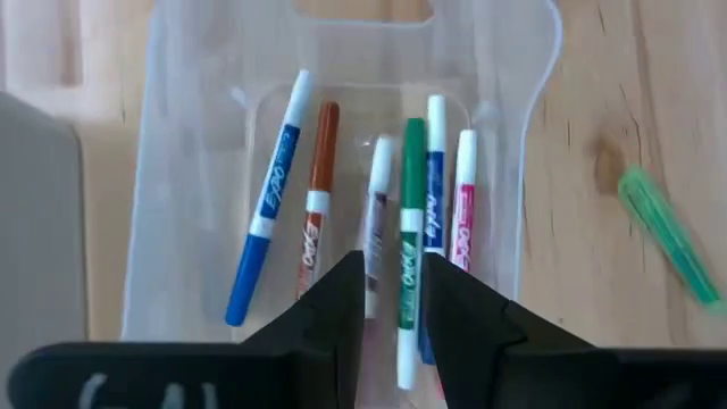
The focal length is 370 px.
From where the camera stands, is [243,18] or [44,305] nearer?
[44,305]

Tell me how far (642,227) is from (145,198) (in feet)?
0.885

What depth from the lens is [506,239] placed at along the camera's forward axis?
7.74 inches

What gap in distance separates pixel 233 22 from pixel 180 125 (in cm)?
6.6

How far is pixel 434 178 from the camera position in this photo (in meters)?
0.186

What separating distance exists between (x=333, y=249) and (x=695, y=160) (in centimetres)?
20.2

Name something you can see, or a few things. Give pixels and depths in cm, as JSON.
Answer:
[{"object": "green marker", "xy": [409, 228], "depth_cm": 18.4}]

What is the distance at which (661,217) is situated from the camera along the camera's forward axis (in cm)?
19.4

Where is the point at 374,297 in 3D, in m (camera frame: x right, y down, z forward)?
(0.004, 0.047, 0.194)

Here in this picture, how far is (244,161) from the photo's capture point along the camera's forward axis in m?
0.201

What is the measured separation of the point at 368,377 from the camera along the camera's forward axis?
7.59 inches

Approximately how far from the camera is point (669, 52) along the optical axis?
0.660ft

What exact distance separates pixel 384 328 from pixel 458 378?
0.390 feet

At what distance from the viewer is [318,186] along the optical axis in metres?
0.185

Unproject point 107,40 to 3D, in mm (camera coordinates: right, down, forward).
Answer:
(-147, -95, 206)

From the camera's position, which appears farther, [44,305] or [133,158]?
[133,158]

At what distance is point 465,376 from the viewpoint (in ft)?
0.244
